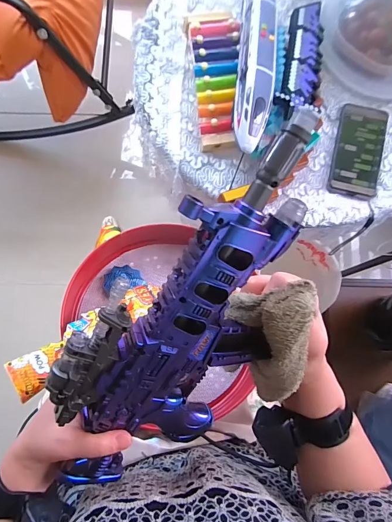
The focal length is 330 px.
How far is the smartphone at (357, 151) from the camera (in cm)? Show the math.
Edge pixels: (366, 107), (350, 197)
True size across the line of sight ≈ 14.4 cm
Apparent size = √((366 - 350)² + (197 - 107)²) = 91 px
Distance from the camera = focal length × true size / apparent size = 330 × 14.4 / 91 = 52.2 cm
